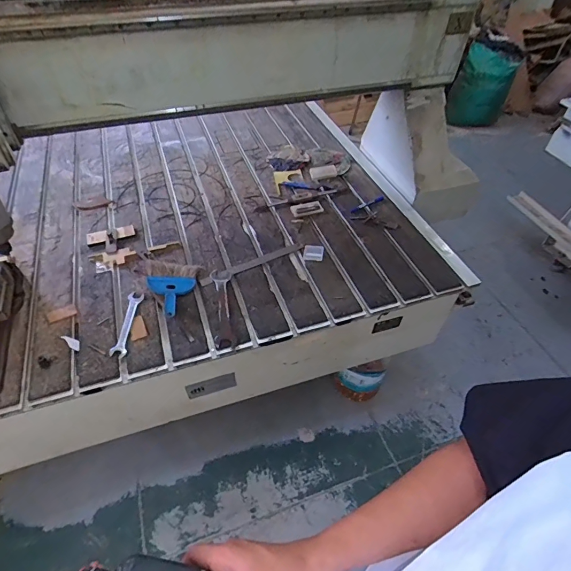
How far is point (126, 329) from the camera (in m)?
0.942
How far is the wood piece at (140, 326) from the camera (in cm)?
93.7
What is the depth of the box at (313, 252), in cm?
112.5
